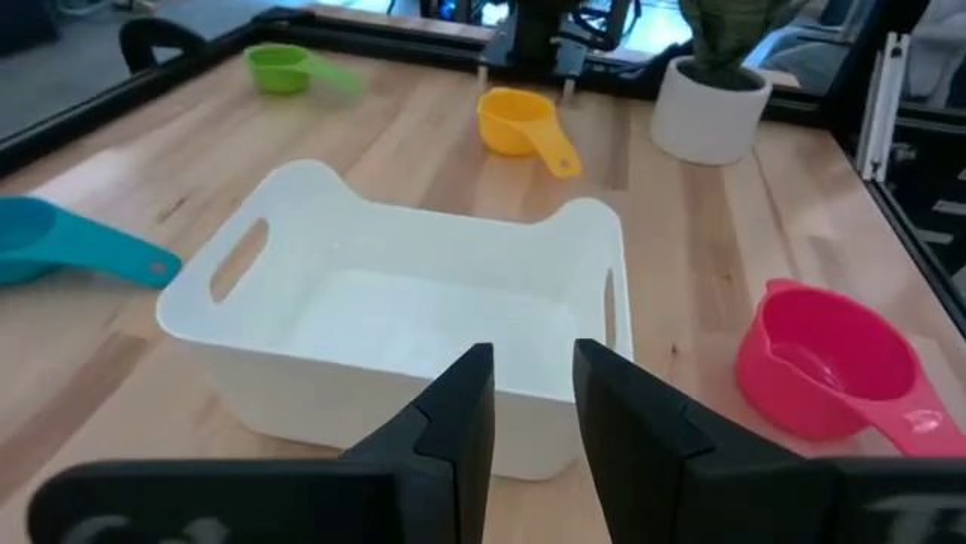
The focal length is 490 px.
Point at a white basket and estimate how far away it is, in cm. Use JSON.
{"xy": [381, 284], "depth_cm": 34.3}
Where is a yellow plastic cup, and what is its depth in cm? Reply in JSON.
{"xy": [521, 130], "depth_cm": 48.5}
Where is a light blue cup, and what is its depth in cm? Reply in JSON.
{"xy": [52, 239], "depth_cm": 30.8}
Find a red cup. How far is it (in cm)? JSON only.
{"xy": [823, 399], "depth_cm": 25.3}
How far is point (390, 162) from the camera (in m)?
0.506
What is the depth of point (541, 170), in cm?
51.1
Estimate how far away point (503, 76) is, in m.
0.657
